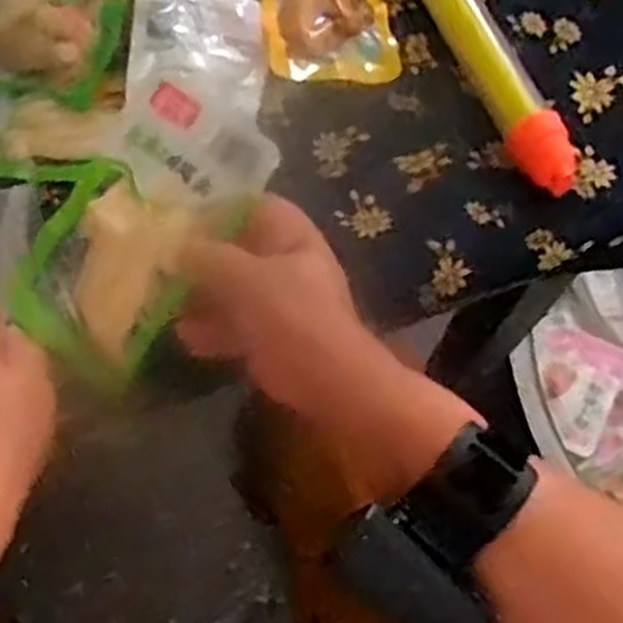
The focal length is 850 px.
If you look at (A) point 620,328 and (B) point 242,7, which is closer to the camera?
(B) point 242,7

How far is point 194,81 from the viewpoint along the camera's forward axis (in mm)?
491

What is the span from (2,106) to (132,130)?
4.74 inches

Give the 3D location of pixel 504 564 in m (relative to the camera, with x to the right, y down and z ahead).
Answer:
(0.076, 0.100, 0.334)

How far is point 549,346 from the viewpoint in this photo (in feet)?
3.024

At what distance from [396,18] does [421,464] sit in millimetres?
320

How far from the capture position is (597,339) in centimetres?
93.1

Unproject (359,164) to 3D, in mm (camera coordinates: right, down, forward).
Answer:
(27, -83, 499)

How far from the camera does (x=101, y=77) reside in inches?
18.88

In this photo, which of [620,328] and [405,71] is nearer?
[405,71]

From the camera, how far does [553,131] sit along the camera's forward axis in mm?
493

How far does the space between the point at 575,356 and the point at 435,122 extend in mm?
481

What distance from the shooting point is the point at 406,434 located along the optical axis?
347mm

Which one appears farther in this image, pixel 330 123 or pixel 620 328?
pixel 620 328

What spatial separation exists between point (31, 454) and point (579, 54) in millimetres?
421

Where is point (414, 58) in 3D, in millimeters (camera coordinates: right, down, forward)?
(61, -153, 539)

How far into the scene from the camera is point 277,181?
486 millimetres

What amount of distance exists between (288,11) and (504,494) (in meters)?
0.331

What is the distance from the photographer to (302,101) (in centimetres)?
50.9

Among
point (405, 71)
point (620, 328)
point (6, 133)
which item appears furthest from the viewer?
point (620, 328)

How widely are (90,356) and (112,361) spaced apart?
0.015 meters

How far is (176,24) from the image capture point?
0.503 meters

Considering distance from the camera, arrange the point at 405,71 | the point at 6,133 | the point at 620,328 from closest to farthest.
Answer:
the point at 6,133 → the point at 405,71 → the point at 620,328
